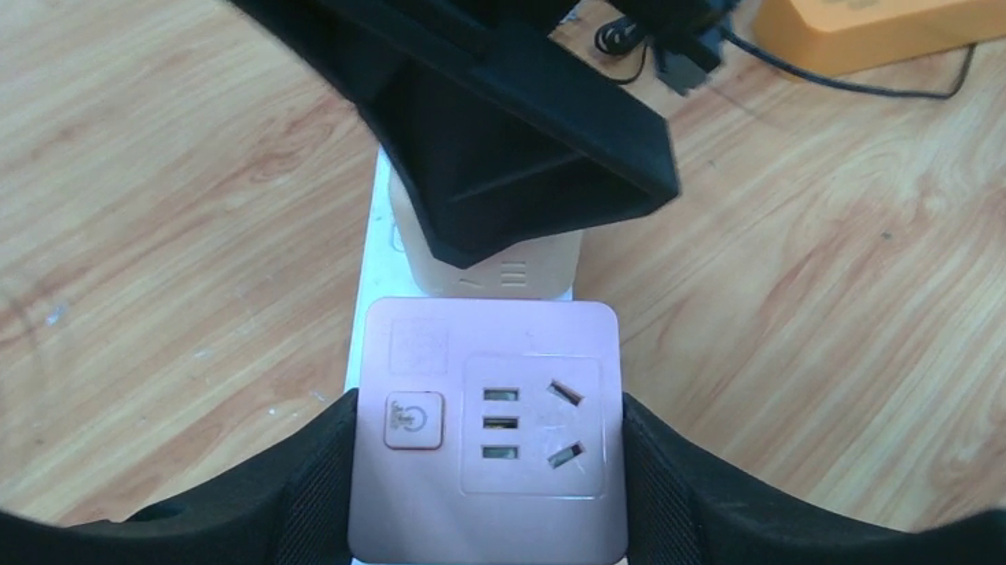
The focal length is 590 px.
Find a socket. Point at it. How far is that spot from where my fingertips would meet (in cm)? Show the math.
Where the fingertips would meet: at (496, 405), depth ≈ 14.9 cm
Socket: at (486, 465), depth ≈ 12.5 cm
Forward = object depth - fingertip depth = 12.5 - 14.9 = -2.4 cm
Right of the fingertips ≈ -0.2 cm
Down from the fingertips ≈ 1.0 cm
Straight-line distance = √(forward² + right² + down²) = √((-2.4)² + (-0.2)² + 1.0²) = 2.6 cm
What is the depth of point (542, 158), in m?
0.12
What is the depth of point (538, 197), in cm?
14.0
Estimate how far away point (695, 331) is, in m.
0.24
